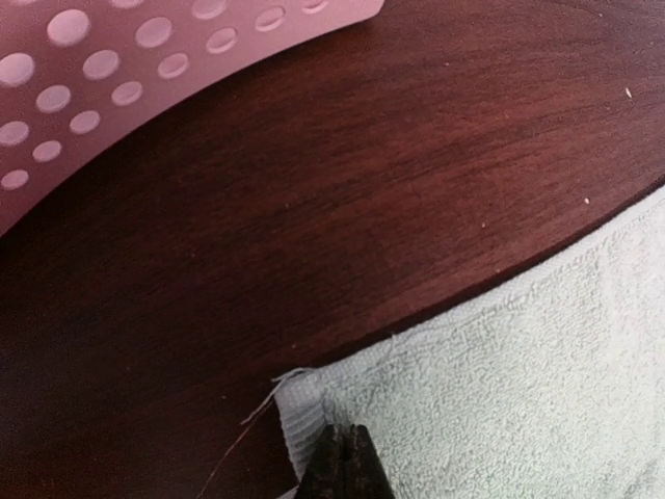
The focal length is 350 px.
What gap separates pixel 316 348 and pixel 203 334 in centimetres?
3.4

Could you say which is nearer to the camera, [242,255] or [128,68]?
[128,68]

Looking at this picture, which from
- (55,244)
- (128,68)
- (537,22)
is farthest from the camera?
(537,22)

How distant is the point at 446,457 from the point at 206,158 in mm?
123

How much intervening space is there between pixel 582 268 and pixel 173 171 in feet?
0.48

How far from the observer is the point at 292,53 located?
0.11m

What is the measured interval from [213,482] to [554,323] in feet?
0.42

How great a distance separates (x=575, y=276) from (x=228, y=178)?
12.5 cm

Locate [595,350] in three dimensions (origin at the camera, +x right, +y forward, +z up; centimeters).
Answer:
(9.8, 10.7, -3.5)

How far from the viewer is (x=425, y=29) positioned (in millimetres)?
112

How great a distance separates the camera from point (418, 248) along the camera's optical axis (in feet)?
0.34

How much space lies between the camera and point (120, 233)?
96 millimetres

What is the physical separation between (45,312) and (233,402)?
7.6 cm

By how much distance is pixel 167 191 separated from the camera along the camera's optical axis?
0.325ft

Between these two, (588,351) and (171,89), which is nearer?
(171,89)

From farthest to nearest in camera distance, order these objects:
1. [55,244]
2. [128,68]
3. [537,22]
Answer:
[537,22] > [55,244] > [128,68]

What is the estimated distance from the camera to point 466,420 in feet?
0.33

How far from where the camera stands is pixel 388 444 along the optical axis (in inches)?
3.85

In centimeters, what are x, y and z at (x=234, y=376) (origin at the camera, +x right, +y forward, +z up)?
(-3.2, 9.7, -3.5)

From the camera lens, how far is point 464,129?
0.11 meters

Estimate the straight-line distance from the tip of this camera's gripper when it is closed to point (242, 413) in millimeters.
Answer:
32

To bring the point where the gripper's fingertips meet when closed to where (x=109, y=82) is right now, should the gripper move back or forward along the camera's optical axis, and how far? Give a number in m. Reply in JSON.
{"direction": "back", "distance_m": 0.026}

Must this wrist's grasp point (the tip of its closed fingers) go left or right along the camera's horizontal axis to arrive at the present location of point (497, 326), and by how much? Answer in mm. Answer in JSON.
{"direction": "right", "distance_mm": 49}

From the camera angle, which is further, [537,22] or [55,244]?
[537,22]

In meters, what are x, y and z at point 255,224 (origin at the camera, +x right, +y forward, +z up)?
(-0.025, 0.101, 0.011)

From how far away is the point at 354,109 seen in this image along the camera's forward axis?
4.19 inches

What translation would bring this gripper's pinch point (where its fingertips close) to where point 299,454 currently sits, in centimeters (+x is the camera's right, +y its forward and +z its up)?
(-1.4, 0.2, -0.7)
